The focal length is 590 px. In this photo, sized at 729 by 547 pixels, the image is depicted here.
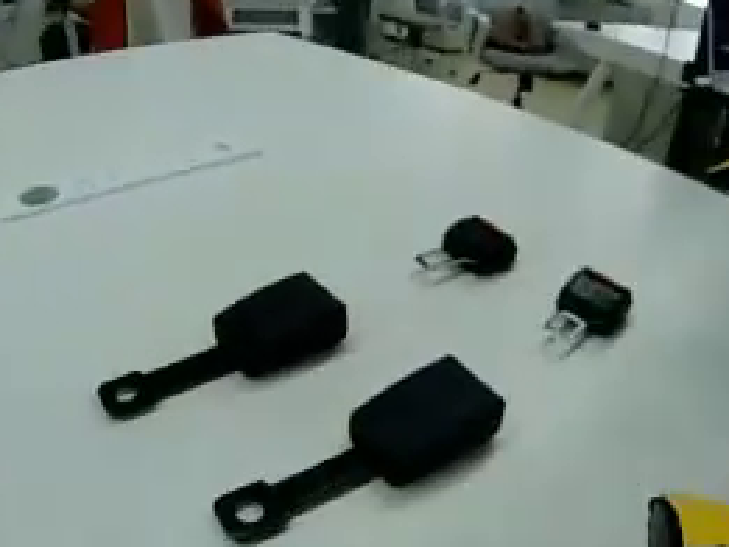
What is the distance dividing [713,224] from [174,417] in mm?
613

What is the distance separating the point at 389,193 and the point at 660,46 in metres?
2.066

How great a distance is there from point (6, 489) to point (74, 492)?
0.037 meters

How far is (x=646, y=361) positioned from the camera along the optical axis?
393 millimetres

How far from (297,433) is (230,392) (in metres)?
0.050

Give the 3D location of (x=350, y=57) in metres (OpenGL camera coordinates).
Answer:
(-0.023, 0.438, -1.151)

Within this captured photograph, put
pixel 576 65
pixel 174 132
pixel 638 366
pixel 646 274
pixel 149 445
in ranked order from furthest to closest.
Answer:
1. pixel 576 65
2. pixel 174 132
3. pixel 646 274
4. pixel 638 366
5. pixel 149 445

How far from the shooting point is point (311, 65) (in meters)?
1.071

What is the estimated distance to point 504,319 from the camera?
1.399 ft

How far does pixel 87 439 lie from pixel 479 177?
19.63 inches

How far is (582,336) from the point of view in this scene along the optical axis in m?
0.415

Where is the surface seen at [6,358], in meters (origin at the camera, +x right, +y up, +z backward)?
(-0.225, -0.059, -0.327)

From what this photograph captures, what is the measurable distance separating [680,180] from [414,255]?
0.476 meters

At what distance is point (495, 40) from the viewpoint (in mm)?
2989

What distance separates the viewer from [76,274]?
1.359 ft

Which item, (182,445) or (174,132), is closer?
(182,445)

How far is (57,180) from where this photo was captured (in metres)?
0.552

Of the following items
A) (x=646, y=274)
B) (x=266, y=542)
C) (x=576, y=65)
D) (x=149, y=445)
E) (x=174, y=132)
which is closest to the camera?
(x=266, y=542)

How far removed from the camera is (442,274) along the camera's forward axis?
1.545 feet

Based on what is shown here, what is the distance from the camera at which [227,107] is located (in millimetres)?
794

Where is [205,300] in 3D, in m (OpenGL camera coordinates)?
(-0.112, -0.020, -0.410)

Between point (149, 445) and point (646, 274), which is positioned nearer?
point (149, 445)

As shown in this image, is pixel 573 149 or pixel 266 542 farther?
pixel 573 149
